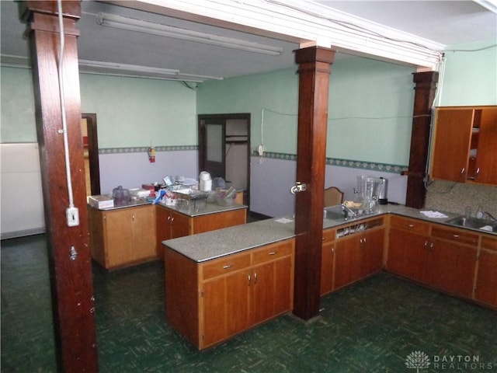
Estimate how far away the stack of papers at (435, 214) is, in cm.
428.5
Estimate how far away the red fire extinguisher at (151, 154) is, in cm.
741.4
